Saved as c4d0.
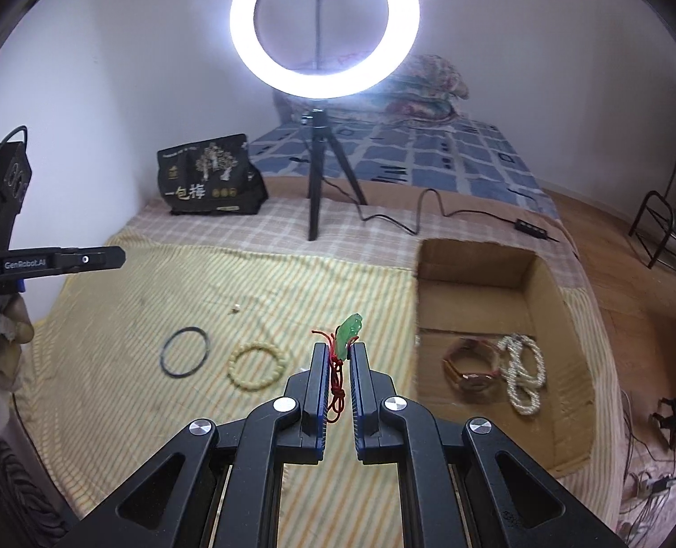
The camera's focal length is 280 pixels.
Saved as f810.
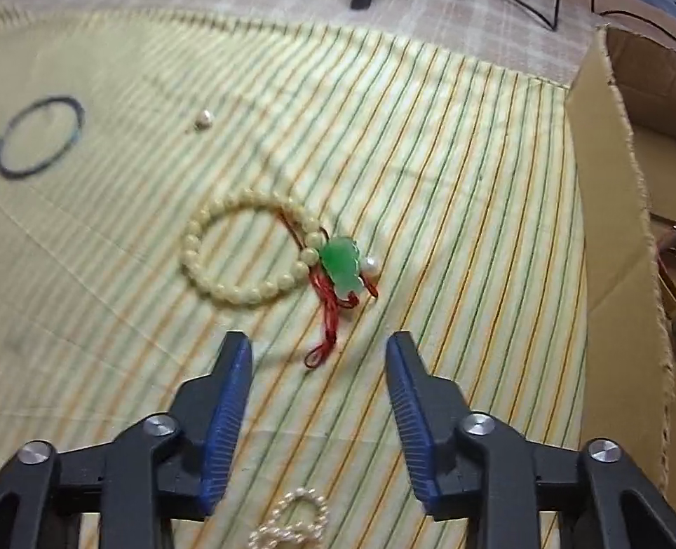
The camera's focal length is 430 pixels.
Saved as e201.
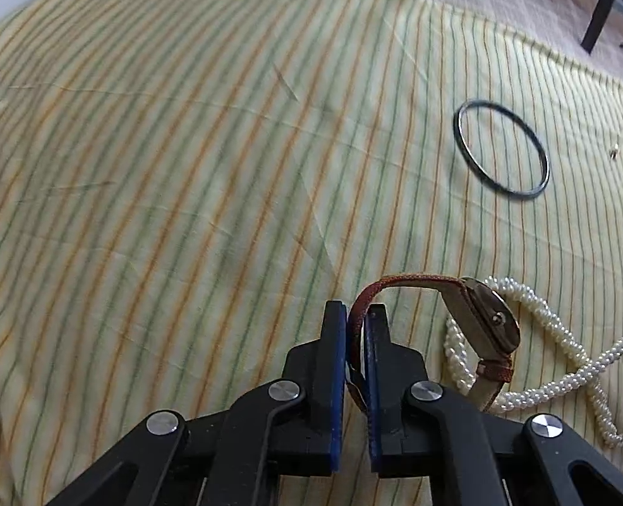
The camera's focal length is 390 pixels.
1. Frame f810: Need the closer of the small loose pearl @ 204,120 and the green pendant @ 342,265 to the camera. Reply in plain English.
Measured from the camera, the closer of the small loose pearl @ 204,120 and the green pendant @ 342,265 is the green pendant.
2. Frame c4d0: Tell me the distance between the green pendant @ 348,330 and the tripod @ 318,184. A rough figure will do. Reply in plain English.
The direct distance between the green pendant @ 348,330 and the tripod @ 318,184 works out to 33 centimetres.
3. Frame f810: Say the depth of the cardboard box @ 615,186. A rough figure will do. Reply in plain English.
The range from the camera to the cardboard box @ 615,186 is 15 centimetres.
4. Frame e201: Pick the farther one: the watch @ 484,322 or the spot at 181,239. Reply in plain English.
From the camera's viewpoint, the farther of the watch @ 484,322 and the spot at 181,239 is the spot at 181,239.
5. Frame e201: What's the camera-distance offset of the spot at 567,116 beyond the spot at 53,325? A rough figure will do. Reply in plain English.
The difference in camera distance, the spot at 567,116 minus the spot at 53,325, is 10 centimetres.
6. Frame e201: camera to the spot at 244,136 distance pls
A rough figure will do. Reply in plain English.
The spot at 244,136 has a depth from the camera of 18 centimetres.
